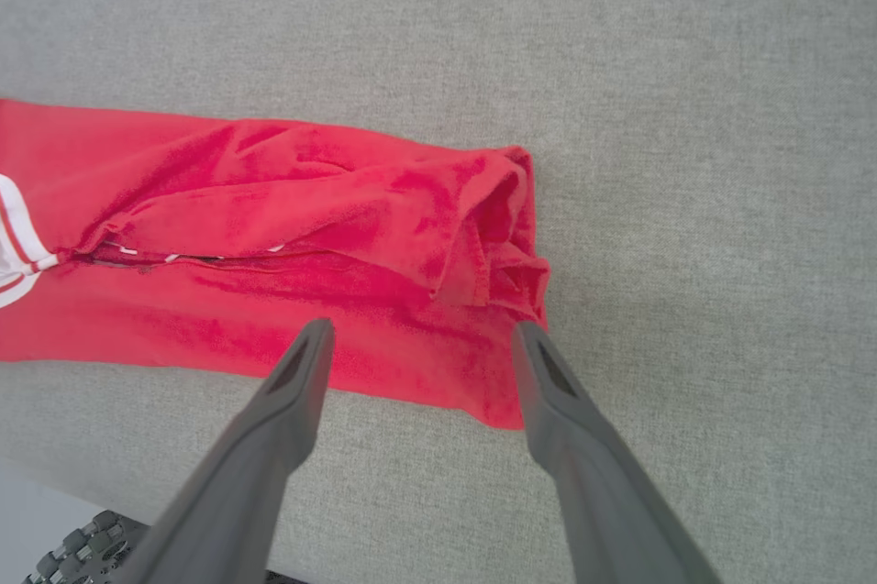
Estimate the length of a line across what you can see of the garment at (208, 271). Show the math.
Actual size ≈ 12.8 cm
Edge pixels: (198, 369), (226, 120)
Size in pixels = √((226 - 198)² + (369 - 120)²) = 251 px
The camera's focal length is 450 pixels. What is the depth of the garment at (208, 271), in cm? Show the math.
Depth = focal length · actual size / size in pixels = 450 · 12.8 / 251 = 22.9 cm
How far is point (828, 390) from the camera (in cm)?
16.2
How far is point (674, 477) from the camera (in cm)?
17.3
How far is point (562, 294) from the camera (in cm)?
19.2
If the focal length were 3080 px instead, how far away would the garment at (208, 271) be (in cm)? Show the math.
Depth = focal length · actual size / size in pixels = 3080 · 12.8 / 251 = 157.1 cm
